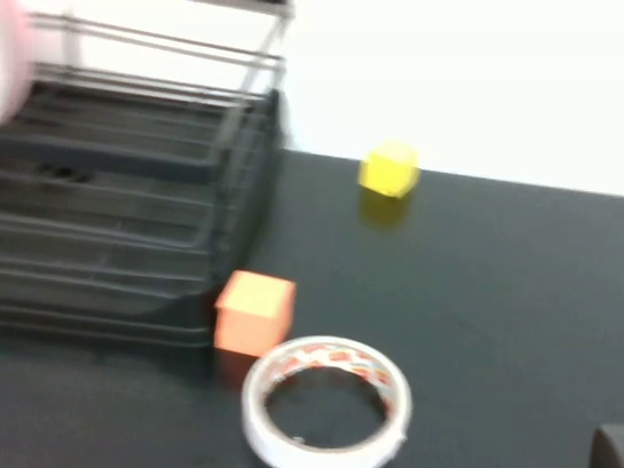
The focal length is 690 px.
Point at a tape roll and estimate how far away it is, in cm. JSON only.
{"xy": [286, 454], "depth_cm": 36.9}
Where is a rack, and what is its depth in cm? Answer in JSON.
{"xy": [123, 199], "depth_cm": 53.8}
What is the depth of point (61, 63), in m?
0.661
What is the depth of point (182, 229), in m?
0.522
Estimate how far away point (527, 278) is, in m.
0.545
